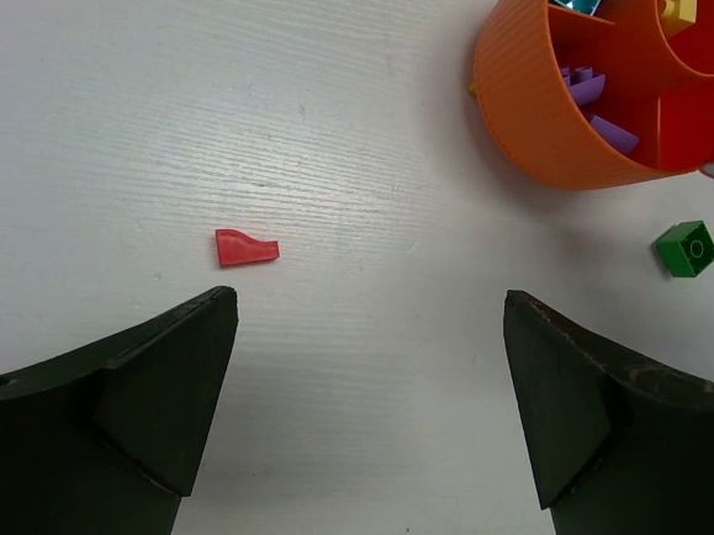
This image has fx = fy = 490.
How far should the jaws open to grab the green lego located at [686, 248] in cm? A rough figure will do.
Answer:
4 centimeters
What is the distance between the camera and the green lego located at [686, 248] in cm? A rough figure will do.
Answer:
36 centimeters
